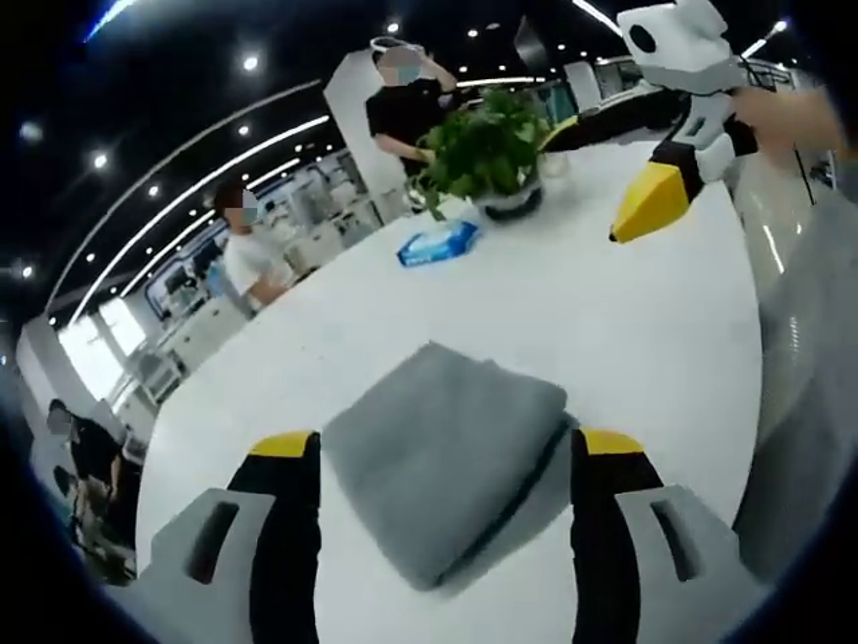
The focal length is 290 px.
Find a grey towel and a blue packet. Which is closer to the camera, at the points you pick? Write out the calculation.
Grey towel: pixel (433, 455), depth ≈ 19.4 cm
Blue packet: pixel (448, 242), depth ≈ 56.3 cm
Comparison: 19.4 < 56.3
Answer: grey towel
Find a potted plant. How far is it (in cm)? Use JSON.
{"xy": [484, 146], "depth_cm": 51.7}
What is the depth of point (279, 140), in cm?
365.3
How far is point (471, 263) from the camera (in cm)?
51.7
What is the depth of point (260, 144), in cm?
339.6
